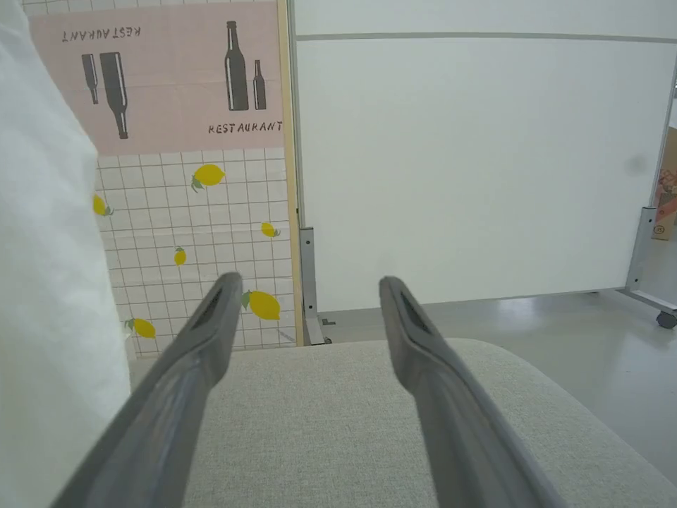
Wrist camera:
Out of the spot at pixel [293, 294] and the spot at pixel [268, 432], which is closer in? The spot at pixel [268, 432].
Which object lies further away from the lens, the spot at pixel [331, 168] or the spot at pixel [204, 60]? The spot at pixel [331, 168].
How far is the spot at pixel [437, 227] from me, looking through this camera, in cm? 111.7 cm.
How far into the scene is the spot at pixel [311, 200], counting from the camera, in cm? 103.0 cm.
Say whether the spot at pixel [381, 185] is located less than 60 cm from the camera that shot this. Yes or no? No.
How far are the spot at pixel [381, 185] and the spot at pixel [204, 60] from each other, in cm? 57.6 cm.
